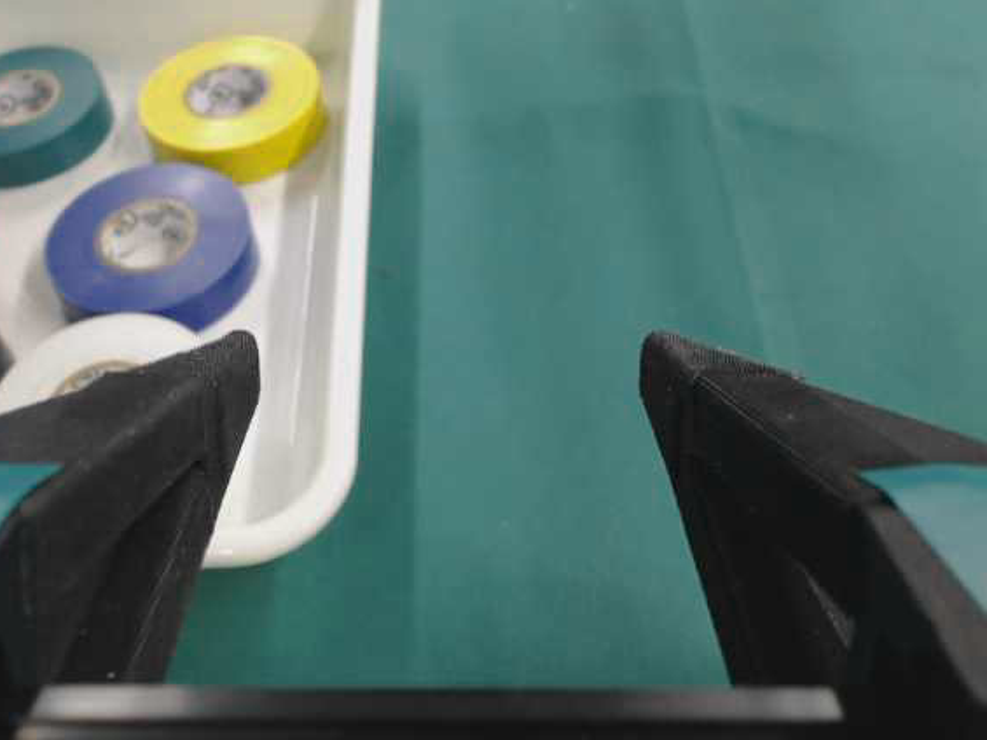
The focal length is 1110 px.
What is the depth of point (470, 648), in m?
0.309
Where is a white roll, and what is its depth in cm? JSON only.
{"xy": [100, 346], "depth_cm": 36.6}
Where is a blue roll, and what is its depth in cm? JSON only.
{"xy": [158, 241], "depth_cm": 42.3}
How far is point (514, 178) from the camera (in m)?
0.432
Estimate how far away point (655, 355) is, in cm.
15.2
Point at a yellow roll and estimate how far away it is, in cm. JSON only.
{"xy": [231, 107], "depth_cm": 44.5}
